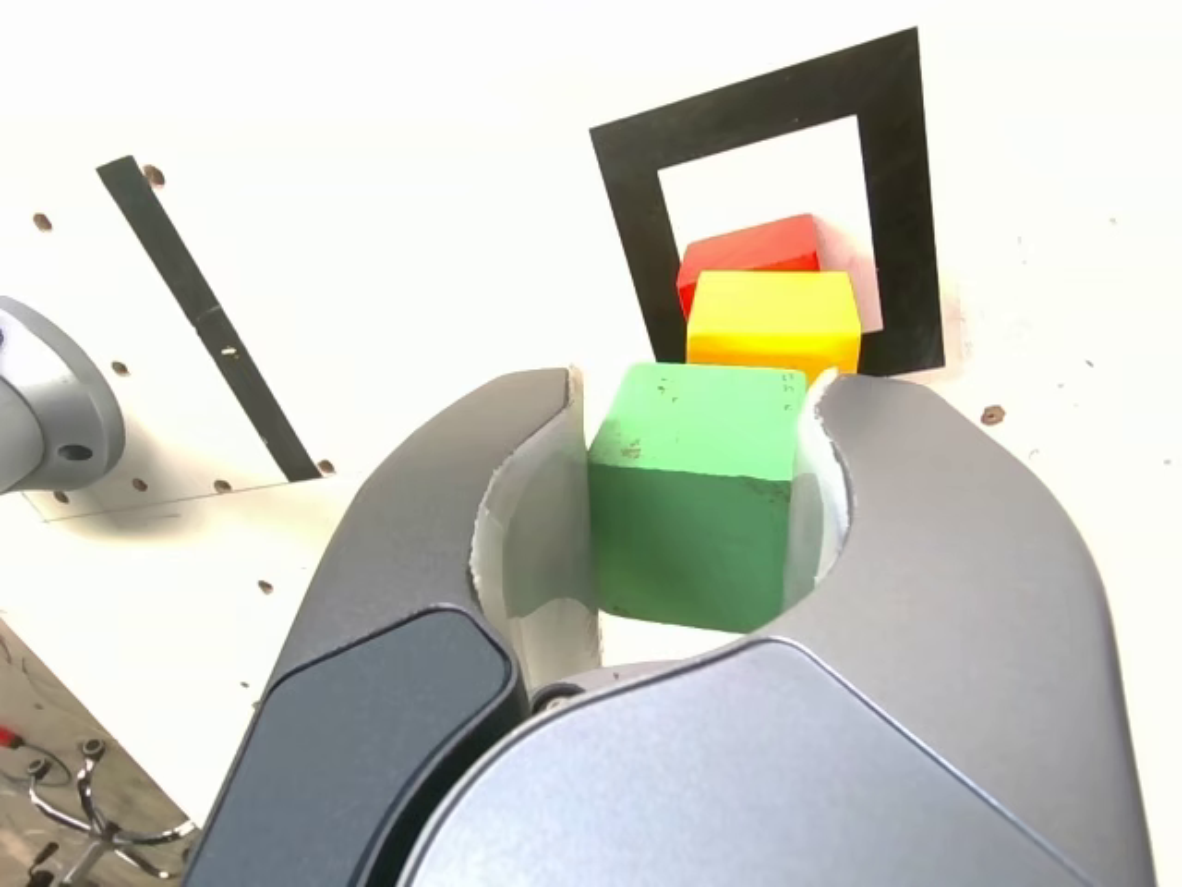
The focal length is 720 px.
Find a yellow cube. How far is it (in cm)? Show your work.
Position in the image: (752, 318)
Endpoints: (687, 327), (859, 327)
Apparent size = 859 - 687 = 172 px
Physical size ≈ 4.0 cm
Depth = focal length * physical size / apparent size = 720 * 4.0 / 172 = 16.7 cm
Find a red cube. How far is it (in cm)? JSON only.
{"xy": [782, 244], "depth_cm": 21.5}
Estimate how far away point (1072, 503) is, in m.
0.264
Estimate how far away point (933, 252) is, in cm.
22.8
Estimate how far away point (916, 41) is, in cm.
20.0
